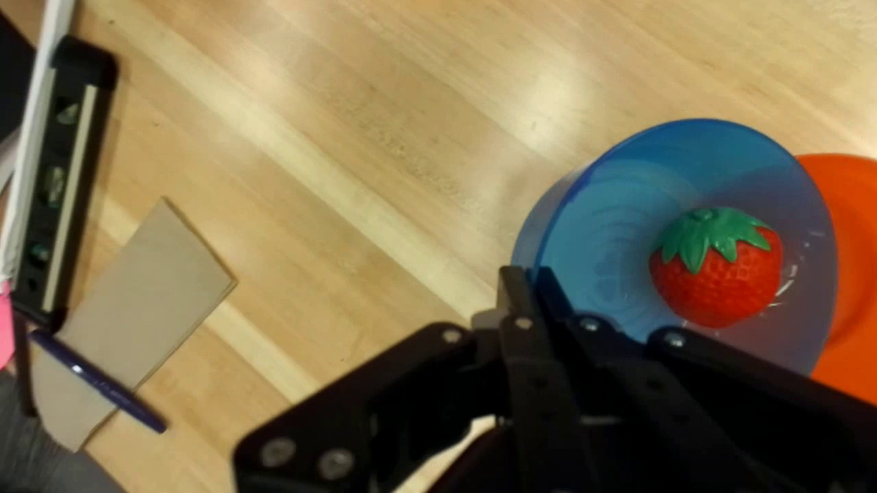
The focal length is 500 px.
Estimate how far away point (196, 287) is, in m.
0.37
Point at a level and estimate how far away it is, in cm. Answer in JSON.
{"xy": [65, 184], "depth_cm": 36.4}
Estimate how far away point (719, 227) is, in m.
0.18
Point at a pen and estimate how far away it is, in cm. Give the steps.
Position in the image: (99, 384)
Edge pixels: (34, 330), (164, 431)
Span in the image = √((164 − 34)² + (431 − 330)²) = 165 px
Real span ≈ 13.7 cm
Distance = focal length × real span / span in the image = 500 × 13.7 / 165 = 41.5 cm
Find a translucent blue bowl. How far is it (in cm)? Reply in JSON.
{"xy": [595, 211], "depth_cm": 20.2}
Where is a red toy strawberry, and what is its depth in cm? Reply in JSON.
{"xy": [719, 281], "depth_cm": 18.2}
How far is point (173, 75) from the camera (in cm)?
34.3
